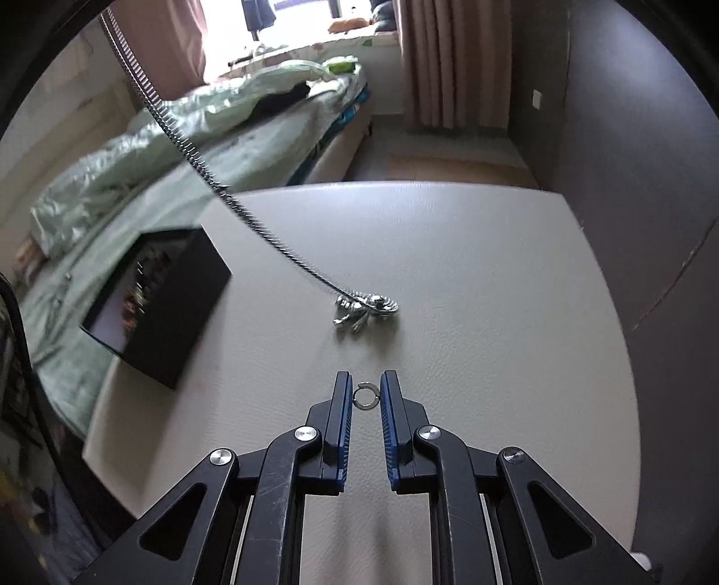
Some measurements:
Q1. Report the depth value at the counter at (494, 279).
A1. 18.7 cm

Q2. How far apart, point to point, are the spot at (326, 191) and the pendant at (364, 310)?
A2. 16.8 cm

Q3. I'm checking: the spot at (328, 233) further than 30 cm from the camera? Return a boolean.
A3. False

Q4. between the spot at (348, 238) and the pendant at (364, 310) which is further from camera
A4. The spot at (348, 238)

